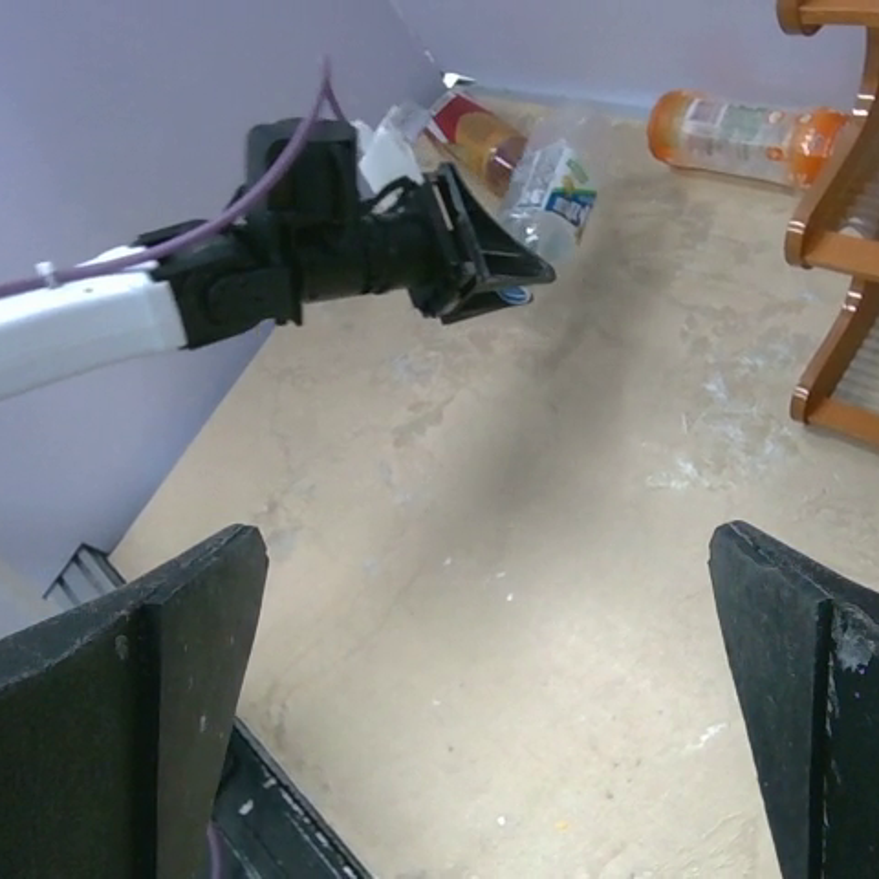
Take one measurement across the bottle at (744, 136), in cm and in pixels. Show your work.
Actual size: about 5.7 cm
Endpoints: (739, 175), (749, 104)
Size in the image = sqrt((749 - 739)^2 + (175 - 104)^2) = 72 px
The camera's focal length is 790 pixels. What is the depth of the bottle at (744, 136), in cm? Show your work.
Depth = focal length * actual size / size in the image = 790 * 5.7 / 72 = 62.5 cm
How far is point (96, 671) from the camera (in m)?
0.086
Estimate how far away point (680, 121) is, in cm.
69.4
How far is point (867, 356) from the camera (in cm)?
57.9
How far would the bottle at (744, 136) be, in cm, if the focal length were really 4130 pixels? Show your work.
Depth = focal length * actual size / size in the image = 4130 * 5.7 / 72 = 327.0 cm
